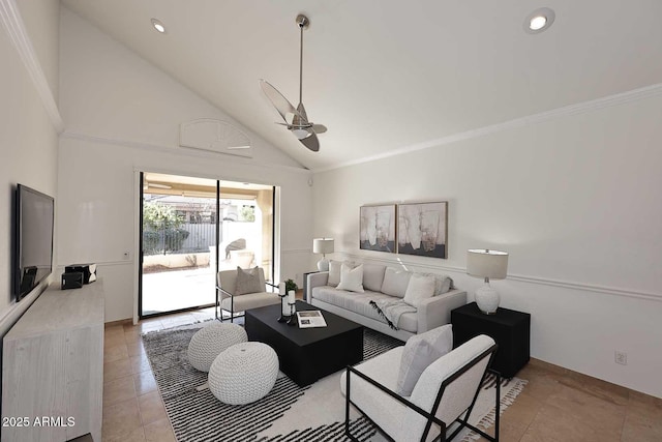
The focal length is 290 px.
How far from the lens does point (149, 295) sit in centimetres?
457

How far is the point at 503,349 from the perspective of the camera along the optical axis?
113 inches

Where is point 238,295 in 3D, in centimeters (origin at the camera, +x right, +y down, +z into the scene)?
(-141, 114, 441)

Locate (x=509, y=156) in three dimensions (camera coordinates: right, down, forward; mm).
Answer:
(2096, -753, 3395)

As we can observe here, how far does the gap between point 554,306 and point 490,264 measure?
2.76 feet

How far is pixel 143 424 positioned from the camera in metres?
2.20

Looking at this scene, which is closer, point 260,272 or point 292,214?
point 260,272

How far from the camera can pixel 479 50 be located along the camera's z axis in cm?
261

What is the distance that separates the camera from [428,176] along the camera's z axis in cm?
423

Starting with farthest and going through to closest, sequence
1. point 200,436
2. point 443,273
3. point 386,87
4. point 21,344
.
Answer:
point 443,273 > point 386,87 > point 200,436 > point 21,344

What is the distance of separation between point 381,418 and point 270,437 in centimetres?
85

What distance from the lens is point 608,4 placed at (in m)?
2.03

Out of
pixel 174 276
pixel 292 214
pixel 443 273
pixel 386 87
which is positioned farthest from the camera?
pixel 292 214

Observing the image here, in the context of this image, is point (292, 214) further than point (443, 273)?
Yes

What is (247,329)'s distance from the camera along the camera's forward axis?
11.7 feet

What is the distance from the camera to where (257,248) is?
5.80 metres

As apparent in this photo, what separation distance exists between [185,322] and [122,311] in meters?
0.92

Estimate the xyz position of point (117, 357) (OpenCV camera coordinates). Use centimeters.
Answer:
(-239, 153, 324)

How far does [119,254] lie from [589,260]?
19.1ft

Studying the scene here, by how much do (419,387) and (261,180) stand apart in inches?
189

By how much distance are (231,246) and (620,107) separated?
5.51 meters

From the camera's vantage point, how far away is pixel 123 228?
4.26m
